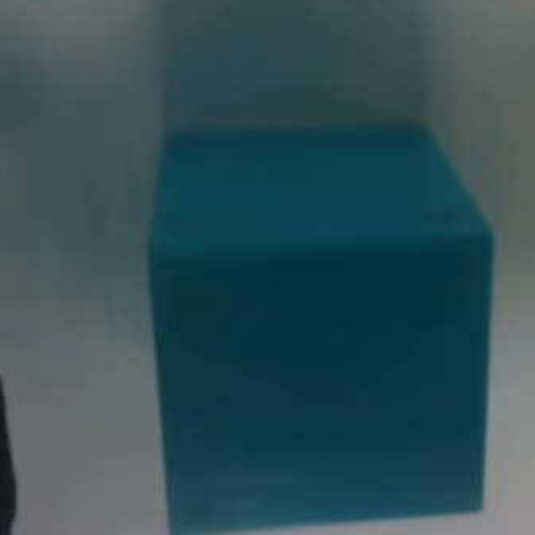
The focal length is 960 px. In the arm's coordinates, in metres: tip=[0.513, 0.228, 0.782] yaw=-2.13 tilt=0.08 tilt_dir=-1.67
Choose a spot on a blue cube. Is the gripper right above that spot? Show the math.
Blue cube: at (322, 331)
Going straight down, the gripper lands at: (340, 395)
Offset right in the picture ≈ -0.003 m
Offset up in the picture ≈ 0.015 m
Picture right, in the arm's axes = (cos(yaw), sin(yaw)) = (cos(-2.13), sin(-2.13)) = (-0.531, -0.848)
Picture up, in the arm's axes = (-sin(yaw), cos(yaw)) = (0.848, -0.531)
Move = offset right * picture right + offset up * picture up = -0.003 * (-0.531, -0.848) + 0.015 * (0.848, -0.531) = (0.014, -0.005) m
Goal = tip + move = (0.513, 0.228) + (0.014, -0.005) = (0.527, 0.223) m
Distance to move = sqrt(0.014^2 + (-0.005)^2) = 0.015 m
Lined up (within 0.02 m)? 0.015 < 0.02, so yes
